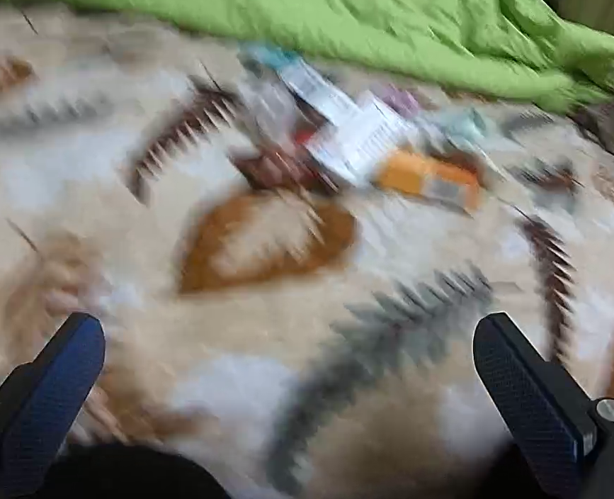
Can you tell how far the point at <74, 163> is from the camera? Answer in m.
0.313 m

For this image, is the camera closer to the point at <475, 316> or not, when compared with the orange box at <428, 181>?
yep

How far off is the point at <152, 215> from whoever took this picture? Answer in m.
0.298 m

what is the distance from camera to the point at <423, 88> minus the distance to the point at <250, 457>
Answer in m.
0.407 m

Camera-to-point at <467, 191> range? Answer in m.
0.398 m

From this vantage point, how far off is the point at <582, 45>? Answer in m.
0.641 m

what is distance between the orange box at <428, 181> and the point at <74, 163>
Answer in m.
0.317 m

